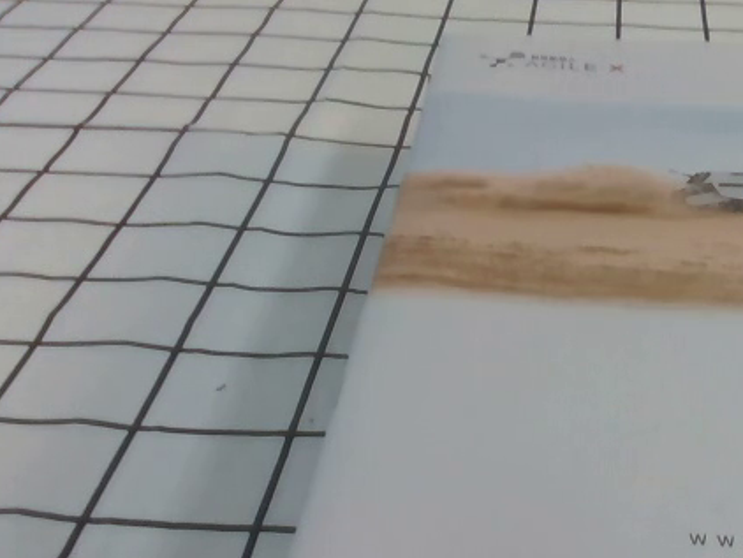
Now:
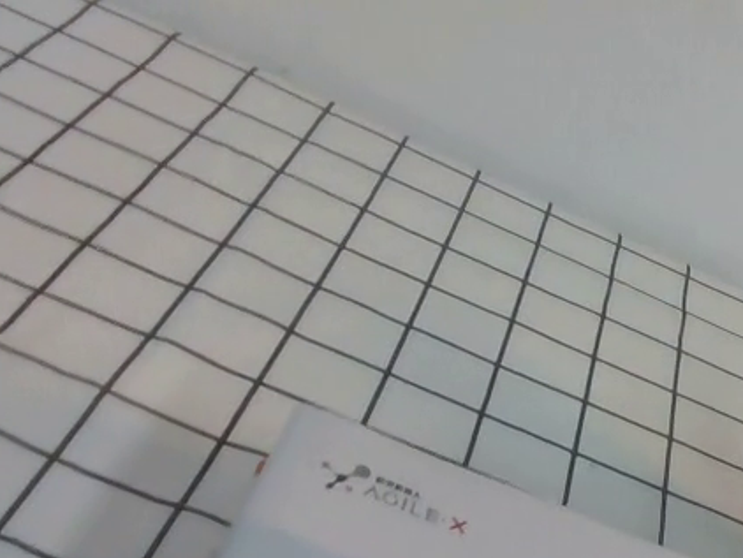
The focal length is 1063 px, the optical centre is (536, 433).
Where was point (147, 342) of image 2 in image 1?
[310, 105]
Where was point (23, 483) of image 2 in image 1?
[251, 198]
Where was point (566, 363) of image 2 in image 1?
[680, 37]
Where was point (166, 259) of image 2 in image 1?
[302, 58]
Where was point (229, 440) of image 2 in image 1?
[404, 145]
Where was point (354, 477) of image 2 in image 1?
[512, 59]
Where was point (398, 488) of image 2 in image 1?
[553, 58]
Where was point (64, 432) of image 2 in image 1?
[269, 165]
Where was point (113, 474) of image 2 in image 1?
[321, 181]
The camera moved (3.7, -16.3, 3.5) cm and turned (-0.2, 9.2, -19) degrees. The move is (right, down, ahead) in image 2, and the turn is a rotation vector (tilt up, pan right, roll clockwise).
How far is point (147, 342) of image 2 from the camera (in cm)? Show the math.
Same point in image 1: (310, 105)
Lens distortion: small
With the camera's turn undone = (310, 105) rotated by (0.2, -9.2, 19) degrees = (254, 1)
Disparity in y = 1 − 342 = -341 px
Pixels from centre = 1 − 433 = -432 px
Depth = (focal length × move down − pixels from centre × move ahead) ÷ disparity = (1063 × (-16.3) − (-432) × 3.5) ÷ (-341) = (-17326.9 − (-1512)) ÷ (-341) = -15814.9 ÷ (-341) = 46.4 cm
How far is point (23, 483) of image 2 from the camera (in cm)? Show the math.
Same point in image 1: (251, 198)
Lens distortion: small
With the camera's turn undone = (251, 198) rotated by (0.2, -9.2, 19) degrees = (161, 69)
Disparity in y = 69 − 483 = -414 px
Pixels from centre = 69 − 433 = -364 px
Depth = (focal length × move down − pixels from centre × move ahead) ÷ disparity = (1063 × (-16.3) − (-364) × 3.5) ÷ (-414) = (-17326.9 − (-1274)) ÷ (-414) = -16052.9 ÷ (-414) = 38.8 cm
